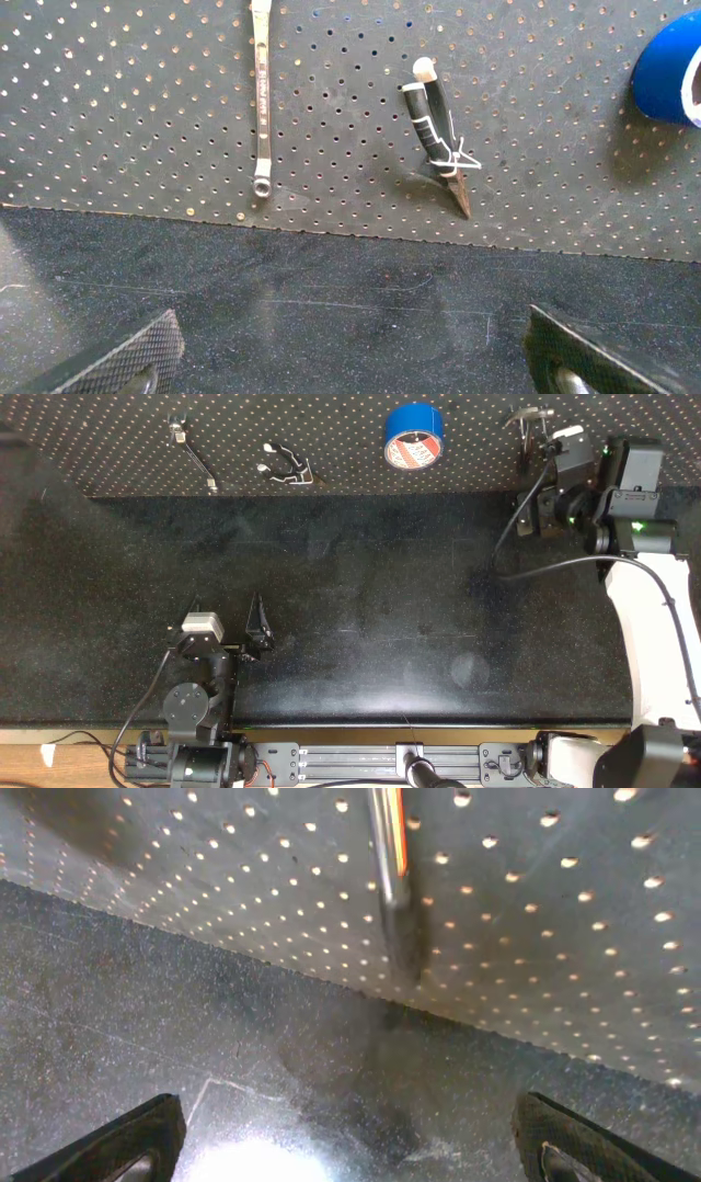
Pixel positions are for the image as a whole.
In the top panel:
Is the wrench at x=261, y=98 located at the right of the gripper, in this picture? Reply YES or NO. NO
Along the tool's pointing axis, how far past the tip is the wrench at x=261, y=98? about 0.240 m
